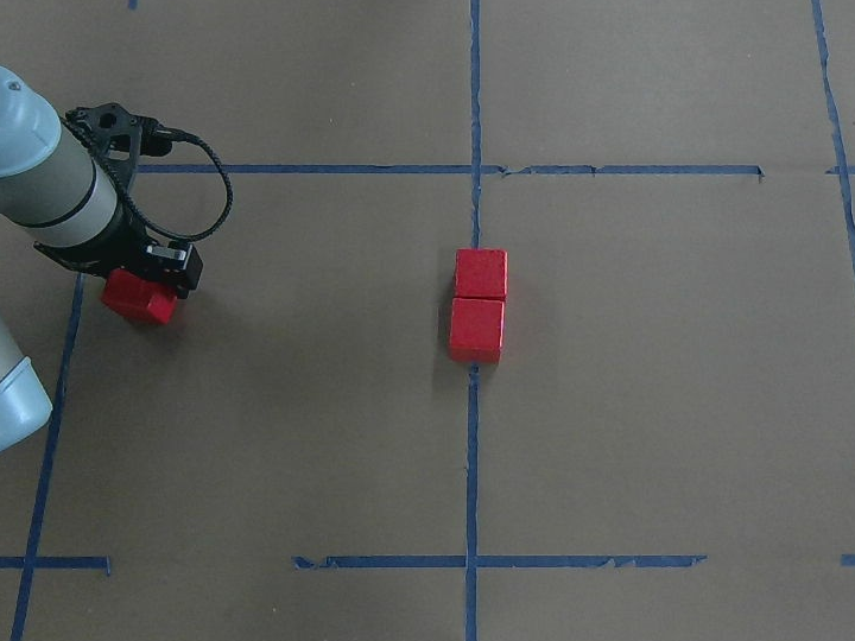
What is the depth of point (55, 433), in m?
0.792
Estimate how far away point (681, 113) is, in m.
0.927
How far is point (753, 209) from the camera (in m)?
0.887
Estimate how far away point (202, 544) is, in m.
0.760
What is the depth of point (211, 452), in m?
0.789
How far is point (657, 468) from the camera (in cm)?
78.8
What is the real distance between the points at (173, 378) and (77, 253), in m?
0.194
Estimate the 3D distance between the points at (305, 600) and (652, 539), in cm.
31.8
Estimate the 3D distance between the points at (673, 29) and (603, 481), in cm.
52.6
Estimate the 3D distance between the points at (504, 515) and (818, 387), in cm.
33.4
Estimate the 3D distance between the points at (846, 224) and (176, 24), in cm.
78.1
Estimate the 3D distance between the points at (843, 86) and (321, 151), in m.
0.589
